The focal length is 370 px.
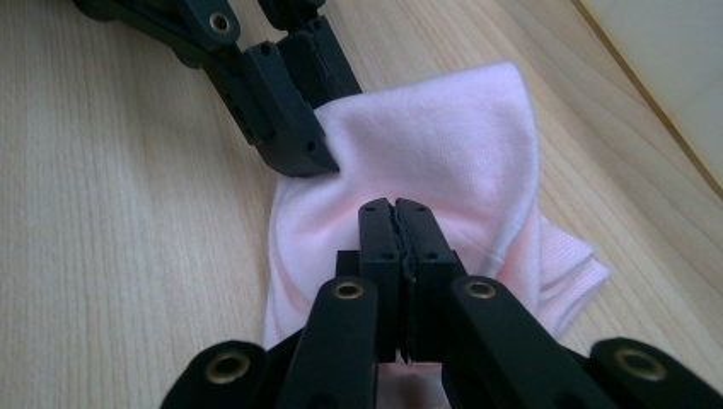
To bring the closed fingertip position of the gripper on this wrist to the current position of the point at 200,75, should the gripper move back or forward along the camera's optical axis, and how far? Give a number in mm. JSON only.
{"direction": "forward", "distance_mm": 32}

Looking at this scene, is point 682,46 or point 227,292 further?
point 682,46

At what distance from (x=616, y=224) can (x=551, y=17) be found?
4.33 inches

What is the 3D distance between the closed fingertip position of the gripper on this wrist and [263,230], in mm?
41

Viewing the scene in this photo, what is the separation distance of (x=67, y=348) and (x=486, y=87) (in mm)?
130

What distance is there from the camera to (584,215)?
13.3 cm

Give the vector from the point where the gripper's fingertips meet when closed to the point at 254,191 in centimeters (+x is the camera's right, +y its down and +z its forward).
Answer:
(-4.4, -1.1, 1.2)

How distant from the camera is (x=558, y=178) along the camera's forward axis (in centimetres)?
13.9

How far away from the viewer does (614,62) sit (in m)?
0.171

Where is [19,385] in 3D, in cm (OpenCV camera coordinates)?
(-8.7, 4.6, 9.4)

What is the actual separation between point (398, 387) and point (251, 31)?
14.7 cm

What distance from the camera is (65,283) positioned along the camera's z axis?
106mm

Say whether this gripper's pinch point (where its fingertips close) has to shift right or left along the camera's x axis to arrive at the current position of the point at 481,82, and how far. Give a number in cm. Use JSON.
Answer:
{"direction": "right", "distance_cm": 2.2}

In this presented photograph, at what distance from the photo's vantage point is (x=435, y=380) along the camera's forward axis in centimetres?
9.3

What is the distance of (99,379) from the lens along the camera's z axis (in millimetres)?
97

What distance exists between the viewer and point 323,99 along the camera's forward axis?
11.4 cm

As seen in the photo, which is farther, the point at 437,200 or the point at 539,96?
the point at 539,96

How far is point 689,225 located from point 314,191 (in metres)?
0.139

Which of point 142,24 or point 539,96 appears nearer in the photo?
point 142,24

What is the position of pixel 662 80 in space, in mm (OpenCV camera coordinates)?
(125, -51, 152)

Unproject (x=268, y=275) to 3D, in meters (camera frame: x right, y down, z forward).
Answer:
(-0.027, 0.021, 0.109)

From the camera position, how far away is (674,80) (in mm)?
148

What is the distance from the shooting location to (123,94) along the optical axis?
13.7cm

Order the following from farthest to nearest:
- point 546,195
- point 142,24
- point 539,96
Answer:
point 539,96 > point 546,195 > point 142,24

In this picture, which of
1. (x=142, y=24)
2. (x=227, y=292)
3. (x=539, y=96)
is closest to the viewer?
(x=142, y=24)

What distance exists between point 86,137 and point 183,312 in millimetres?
74

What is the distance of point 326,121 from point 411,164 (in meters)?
0.025
